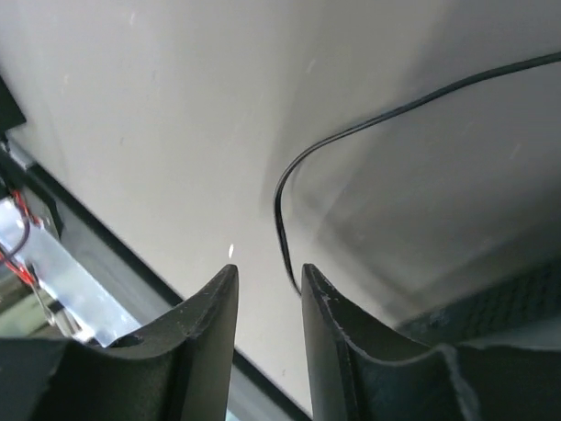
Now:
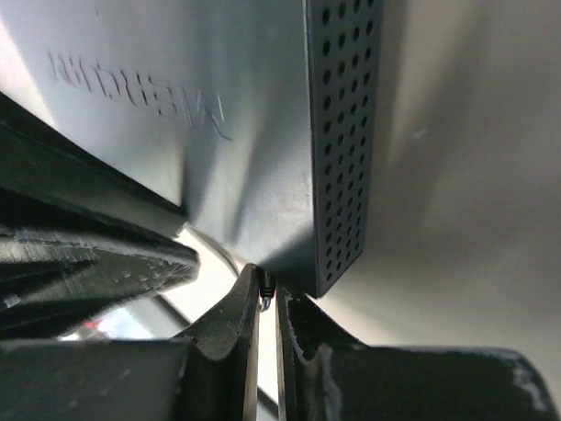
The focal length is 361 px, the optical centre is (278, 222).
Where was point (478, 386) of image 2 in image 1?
on the gripper
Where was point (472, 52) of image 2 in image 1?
out of view
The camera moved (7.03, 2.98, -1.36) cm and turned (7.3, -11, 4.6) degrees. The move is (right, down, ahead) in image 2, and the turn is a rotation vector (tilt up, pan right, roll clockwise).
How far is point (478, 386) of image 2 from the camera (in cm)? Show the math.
Match in image 1: it moves with the camera, so can't triangulate
Depth by eye ~ 3.2 cm
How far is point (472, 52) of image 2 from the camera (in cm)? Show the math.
Match in image 1: out of view, so can't triangulate
Depth by eye ~ 6.8 cm
